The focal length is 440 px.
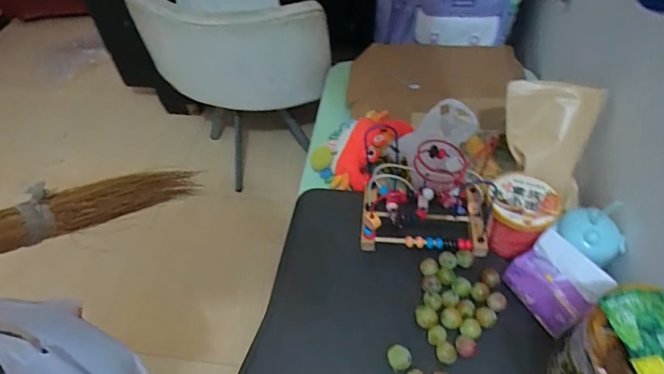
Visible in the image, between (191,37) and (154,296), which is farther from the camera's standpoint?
(154,296)

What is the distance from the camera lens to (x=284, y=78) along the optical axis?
129.4cm

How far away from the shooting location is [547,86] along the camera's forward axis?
2.699 feet

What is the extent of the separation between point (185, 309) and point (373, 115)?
0.867 meters

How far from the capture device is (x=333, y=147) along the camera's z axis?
1010mm

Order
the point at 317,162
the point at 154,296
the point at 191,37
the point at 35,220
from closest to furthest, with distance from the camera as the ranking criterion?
the point at 35,220 → the point at 317,162 → the point at 191,37 → the point at 154,296

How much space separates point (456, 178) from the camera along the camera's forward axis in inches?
27.51

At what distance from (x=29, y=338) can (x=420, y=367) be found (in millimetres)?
506

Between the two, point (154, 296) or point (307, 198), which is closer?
point (307, 198)

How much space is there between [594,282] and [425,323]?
259 mm

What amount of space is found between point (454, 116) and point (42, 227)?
2.301 ft

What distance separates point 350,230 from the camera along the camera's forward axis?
81.3cm

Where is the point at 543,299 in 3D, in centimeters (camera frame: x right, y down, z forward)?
(32.5, 17.3, 67.6)

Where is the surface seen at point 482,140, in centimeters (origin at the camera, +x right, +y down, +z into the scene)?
(34.1, -10.5, 99.5)

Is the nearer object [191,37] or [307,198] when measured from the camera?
[307,198]

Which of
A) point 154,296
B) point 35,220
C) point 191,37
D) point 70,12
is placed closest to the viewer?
point 35,220

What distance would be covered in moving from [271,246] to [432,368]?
3.102 ft

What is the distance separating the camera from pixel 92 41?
86.87 inches

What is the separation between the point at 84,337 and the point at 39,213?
0.162 meters

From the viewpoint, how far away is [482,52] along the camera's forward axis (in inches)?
51.74

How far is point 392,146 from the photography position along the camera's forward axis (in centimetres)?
92.3

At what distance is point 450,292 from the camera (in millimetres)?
731

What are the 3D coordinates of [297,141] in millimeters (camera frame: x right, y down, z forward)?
(-131, -172, 1676)
